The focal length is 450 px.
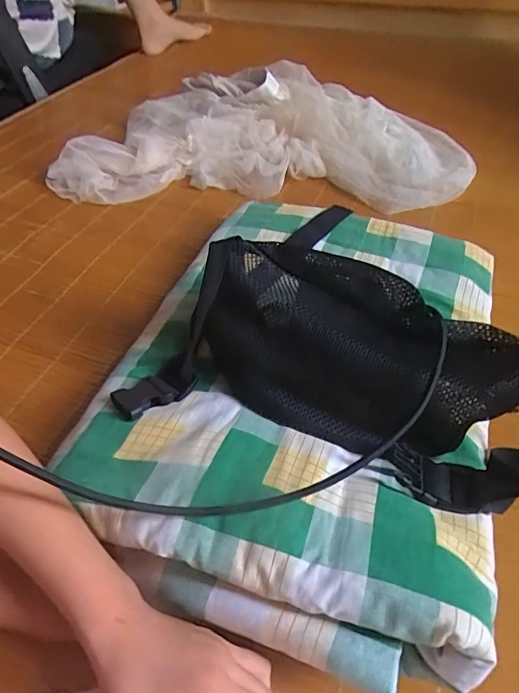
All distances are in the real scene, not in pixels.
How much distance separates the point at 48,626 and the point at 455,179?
75.9 cm

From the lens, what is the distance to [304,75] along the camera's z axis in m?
1.053

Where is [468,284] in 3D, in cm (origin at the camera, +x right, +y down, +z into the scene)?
(23.3, -6.8, 50.3)

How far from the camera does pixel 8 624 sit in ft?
1.015

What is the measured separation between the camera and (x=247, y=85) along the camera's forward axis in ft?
3.239

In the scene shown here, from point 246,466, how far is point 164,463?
0.203ft

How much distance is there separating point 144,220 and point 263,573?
2.007 ft

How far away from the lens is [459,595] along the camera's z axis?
0.259 meters

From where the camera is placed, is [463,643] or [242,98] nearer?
[463,643]

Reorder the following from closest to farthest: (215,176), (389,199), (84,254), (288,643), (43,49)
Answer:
(288,643), (84,254), (389,199), (215,176), (43,49)

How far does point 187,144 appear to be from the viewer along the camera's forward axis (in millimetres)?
841

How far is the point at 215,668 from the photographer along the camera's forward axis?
24.9cm

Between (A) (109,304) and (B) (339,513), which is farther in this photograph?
(A) (109,304)

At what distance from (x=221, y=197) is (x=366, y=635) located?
0.707 metres

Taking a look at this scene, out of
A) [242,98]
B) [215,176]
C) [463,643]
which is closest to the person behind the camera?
[463,643]

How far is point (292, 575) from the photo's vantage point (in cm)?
26.7

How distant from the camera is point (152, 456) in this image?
0.346m

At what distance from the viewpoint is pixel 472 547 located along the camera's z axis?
302mm

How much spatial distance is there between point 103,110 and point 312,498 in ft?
4.000

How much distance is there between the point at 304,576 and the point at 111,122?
115.2cm

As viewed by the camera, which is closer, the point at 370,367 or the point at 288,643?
the point at 288,643

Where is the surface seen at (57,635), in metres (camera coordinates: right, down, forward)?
(-0.141, 0.203, 0.316)

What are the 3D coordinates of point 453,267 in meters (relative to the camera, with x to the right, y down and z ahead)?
(0.228, -0.092, 0.530)
